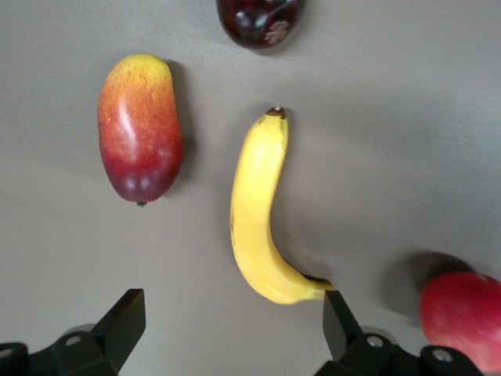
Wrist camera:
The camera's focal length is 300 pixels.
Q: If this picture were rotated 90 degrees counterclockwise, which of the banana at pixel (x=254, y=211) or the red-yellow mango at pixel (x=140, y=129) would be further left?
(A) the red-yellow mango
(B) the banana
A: A
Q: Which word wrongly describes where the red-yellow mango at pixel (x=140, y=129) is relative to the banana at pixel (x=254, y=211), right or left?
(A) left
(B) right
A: B
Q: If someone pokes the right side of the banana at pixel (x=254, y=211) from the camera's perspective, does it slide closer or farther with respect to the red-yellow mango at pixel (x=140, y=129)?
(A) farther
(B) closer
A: B
